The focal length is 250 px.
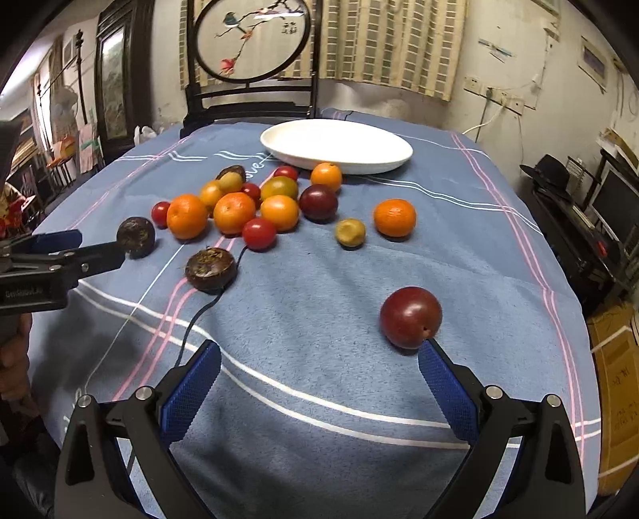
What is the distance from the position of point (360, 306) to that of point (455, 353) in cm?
8.1

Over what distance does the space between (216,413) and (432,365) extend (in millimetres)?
119

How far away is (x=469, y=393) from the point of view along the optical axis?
6.4 centimetres

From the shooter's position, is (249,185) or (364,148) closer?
(249,185)

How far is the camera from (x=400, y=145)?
1.258ft

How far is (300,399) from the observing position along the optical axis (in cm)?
13.0

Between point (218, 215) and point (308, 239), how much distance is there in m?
0.09

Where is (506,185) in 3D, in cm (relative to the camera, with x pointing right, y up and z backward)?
(35.9, 16.7, -35.5)

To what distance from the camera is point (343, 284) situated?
0.634 ft

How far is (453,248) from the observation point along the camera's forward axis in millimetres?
230

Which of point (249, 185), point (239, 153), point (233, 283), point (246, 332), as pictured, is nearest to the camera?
point (246, 332)

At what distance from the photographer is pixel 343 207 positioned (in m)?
0.27

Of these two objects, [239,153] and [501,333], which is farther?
[239,153]

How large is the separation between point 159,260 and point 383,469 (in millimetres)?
247

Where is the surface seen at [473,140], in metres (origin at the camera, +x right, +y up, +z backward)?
(0.747, 0.645, -0.909)

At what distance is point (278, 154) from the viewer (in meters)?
0.31

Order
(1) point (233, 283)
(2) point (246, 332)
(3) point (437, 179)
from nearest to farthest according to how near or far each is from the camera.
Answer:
(2) point (246, 332), (1) point (233, 283), (3) point (437, 179)

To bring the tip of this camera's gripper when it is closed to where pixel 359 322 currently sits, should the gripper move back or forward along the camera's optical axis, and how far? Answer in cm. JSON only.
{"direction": "forward", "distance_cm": 4.0}

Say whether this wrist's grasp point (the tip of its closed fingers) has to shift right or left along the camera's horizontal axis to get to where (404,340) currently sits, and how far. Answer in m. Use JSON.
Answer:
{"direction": "right", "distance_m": 0.050}

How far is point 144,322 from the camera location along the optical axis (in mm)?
151

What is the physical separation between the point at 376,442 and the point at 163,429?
0.11 metres

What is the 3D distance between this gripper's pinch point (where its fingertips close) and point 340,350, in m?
0.03

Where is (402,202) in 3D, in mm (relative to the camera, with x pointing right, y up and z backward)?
(79, 67, -223)

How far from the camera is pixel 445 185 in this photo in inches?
13.26

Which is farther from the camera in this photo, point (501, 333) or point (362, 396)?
point (501, 333)

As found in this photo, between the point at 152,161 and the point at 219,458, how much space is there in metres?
0.52

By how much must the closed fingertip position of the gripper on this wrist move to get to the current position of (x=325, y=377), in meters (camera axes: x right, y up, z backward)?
(0.002, -0.028, -0.012)
